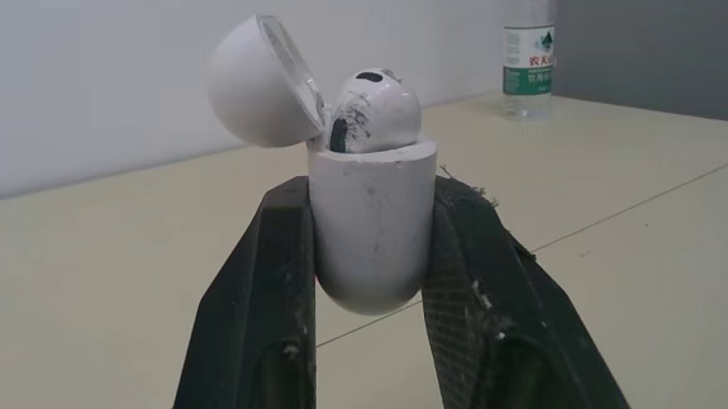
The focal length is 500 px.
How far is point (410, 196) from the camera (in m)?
0.07
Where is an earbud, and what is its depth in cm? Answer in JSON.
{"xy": [375, 112], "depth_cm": 7.5}
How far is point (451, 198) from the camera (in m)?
0.08
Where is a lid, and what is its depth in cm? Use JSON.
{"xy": [262, 89], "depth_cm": 7.2}
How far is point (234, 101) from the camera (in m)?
0.07
